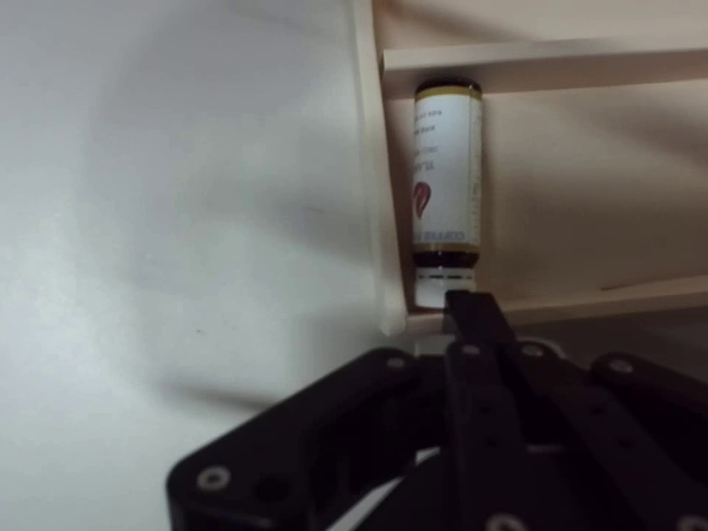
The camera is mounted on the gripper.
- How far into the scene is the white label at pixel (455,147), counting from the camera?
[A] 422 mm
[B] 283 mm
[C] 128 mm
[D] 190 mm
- D
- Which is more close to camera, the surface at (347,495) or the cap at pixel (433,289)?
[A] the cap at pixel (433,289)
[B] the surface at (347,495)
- B
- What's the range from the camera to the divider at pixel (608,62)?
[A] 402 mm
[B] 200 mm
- B
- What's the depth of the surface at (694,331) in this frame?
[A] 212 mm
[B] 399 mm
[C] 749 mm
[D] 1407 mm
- A
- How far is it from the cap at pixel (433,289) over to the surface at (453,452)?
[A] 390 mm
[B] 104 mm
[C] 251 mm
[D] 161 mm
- B
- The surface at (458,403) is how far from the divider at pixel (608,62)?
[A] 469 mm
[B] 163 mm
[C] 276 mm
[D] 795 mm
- B
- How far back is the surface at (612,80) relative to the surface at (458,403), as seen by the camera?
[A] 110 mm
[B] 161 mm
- A
